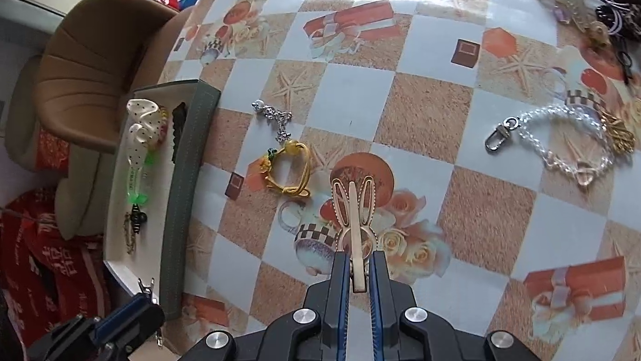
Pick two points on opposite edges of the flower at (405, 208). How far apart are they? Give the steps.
True size ~ 2.3 cm
Edges: (391, 197), (416, 216)
Size in the image = sqrt((416 - 391)**2 + (216 - 197)**2) = 31 px
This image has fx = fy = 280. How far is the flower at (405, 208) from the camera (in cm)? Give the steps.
Depth = focal length * true size / size in the image = 280 * 2.3 / 31 = 20.8 cm
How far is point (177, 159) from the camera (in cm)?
25.7
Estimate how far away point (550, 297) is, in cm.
16.1
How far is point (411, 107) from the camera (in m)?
0.213
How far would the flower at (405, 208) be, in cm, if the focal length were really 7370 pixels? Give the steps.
Depth = focal length * true size / size in the image = 7370 * 2.3 / 31 = 546.8 cm
